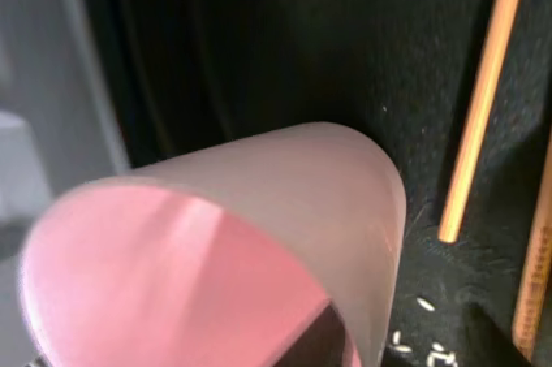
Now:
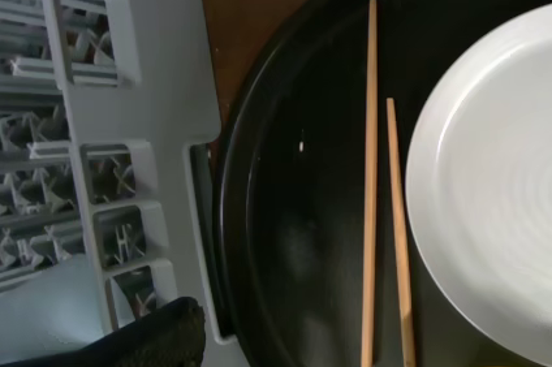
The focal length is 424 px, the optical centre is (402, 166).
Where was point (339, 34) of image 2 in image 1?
out of view
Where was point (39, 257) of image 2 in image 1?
out of view
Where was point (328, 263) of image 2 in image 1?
[394, 28]
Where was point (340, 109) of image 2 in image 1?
out of view
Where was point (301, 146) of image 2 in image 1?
out of view
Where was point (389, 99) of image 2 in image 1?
out of view
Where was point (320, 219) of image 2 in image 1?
out of view
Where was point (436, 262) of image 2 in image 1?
out of view
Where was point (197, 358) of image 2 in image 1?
on the gripper
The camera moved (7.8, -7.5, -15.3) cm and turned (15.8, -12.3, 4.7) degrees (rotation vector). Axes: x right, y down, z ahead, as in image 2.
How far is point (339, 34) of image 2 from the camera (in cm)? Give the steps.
Match in image 1: out of view, so can't triangulate
Depth ≈ 27.1 cm
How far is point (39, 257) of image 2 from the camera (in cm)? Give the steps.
Match in image 1: out of view, so can't triangulate
Depth ≈ 42.0 cm
